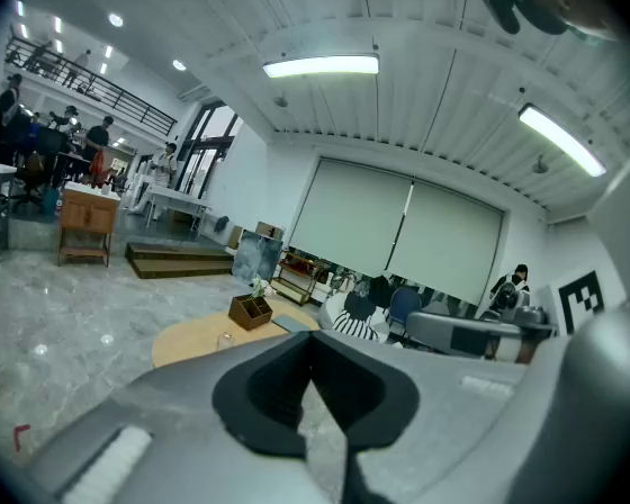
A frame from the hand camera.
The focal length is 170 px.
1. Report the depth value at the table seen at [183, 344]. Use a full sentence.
The distance from the camera to the table seen at [183, 344] is 0.49 metres.
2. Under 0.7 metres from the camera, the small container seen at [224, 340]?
Yep
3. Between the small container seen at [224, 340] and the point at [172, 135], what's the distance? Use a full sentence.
Between the small container seen at [224, 340] and the point at [172, 135], the distance is 7.56 metres.
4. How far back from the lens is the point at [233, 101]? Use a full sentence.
The range from the camera to the point at [233, 101] is 1.81 metres.
